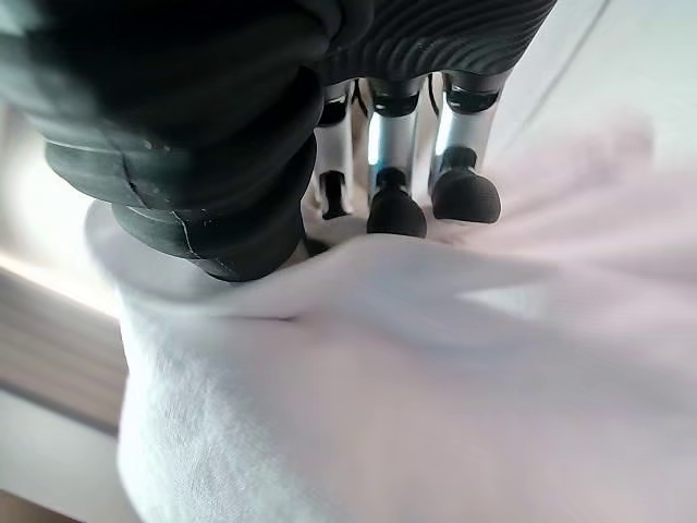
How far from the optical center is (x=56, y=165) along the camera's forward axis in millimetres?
55

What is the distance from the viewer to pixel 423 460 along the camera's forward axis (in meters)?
0.090

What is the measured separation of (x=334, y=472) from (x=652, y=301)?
0.535 ft

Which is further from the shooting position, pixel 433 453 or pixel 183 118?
pixel 433 453

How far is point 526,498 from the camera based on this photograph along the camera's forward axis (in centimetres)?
9.3

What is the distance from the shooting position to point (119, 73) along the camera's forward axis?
0.134ft

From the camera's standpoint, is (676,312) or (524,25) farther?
(676,312)

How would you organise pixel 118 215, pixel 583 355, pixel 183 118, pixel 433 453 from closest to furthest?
pixel 183 118 → pixel 118 215 → pixel 433 453 → pixel 583 355

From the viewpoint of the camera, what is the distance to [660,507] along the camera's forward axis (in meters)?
0.105

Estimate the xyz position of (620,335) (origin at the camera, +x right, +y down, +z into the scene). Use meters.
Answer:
(0.110, 0.022, 0.132)

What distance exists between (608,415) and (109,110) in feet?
0.511

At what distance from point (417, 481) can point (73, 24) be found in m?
0.107

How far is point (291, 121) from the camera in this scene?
56mm

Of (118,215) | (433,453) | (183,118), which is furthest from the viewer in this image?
(433,453)

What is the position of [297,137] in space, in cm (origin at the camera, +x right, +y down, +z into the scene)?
(-0.6, -2.4, 5.8)

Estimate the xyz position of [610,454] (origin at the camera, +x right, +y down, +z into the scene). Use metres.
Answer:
(0.087, 0.056, 0.108)

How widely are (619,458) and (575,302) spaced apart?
0.051 meters

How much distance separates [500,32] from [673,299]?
165 millimetres

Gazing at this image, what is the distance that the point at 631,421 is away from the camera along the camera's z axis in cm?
11.6

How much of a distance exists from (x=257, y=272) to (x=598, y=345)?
126mm

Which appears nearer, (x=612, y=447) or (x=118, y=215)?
(x=118, y=215)

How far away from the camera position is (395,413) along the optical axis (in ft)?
0.311

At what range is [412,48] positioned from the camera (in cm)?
7.0
